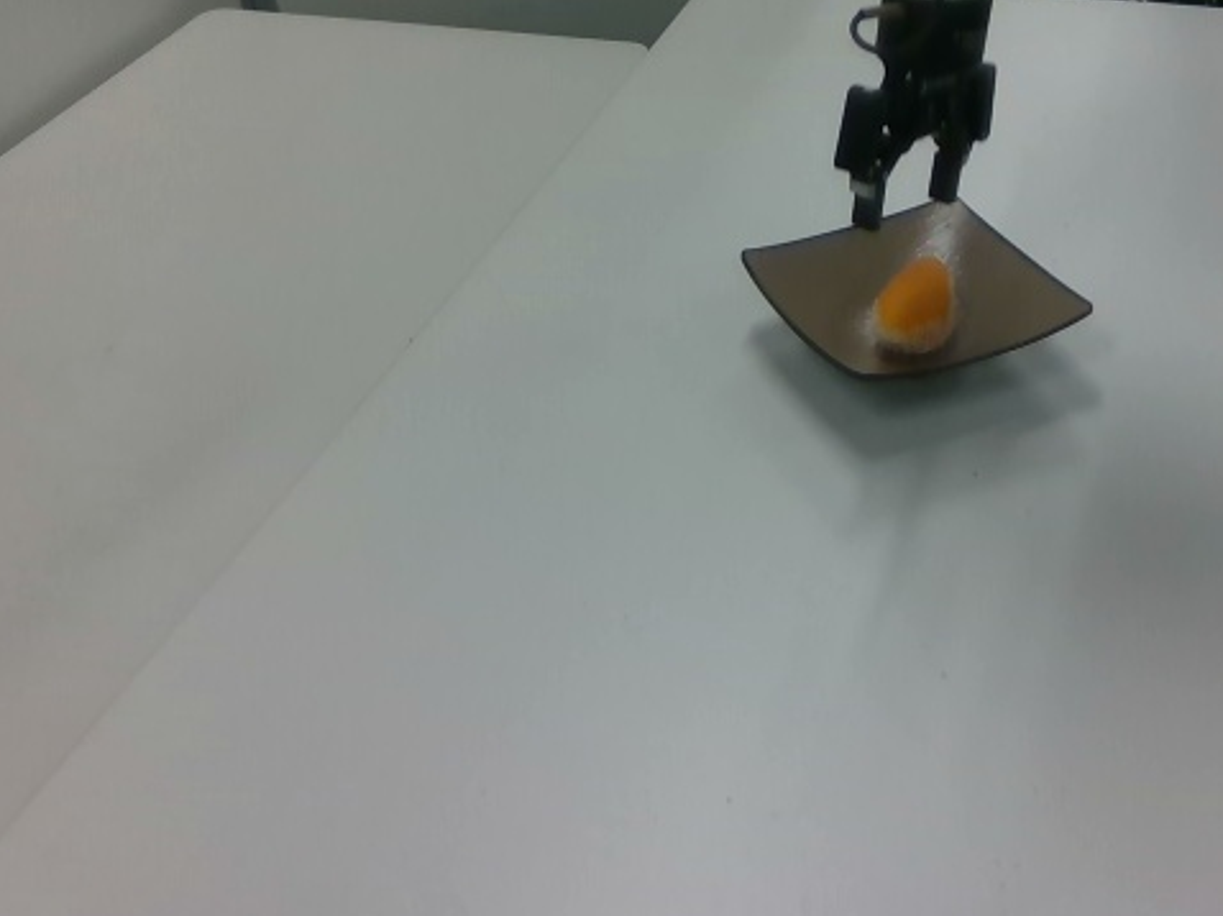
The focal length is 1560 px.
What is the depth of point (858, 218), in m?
1.112
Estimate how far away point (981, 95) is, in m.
1.141
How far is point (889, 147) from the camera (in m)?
1.087
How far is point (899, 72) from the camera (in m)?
1.071
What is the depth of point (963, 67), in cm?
106.4
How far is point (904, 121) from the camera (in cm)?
108.7
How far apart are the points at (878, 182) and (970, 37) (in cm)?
11.6
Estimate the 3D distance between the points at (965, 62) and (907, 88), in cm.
4.3
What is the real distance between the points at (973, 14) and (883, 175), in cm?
12.2
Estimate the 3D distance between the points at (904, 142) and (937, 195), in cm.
10.6
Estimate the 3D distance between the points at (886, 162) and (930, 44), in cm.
8.5
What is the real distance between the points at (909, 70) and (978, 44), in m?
0.050
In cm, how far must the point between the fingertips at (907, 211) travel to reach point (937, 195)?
4.3
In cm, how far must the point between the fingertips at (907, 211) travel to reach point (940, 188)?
4.4
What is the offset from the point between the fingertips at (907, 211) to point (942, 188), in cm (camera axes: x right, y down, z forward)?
3.1, -2.0, 2.4
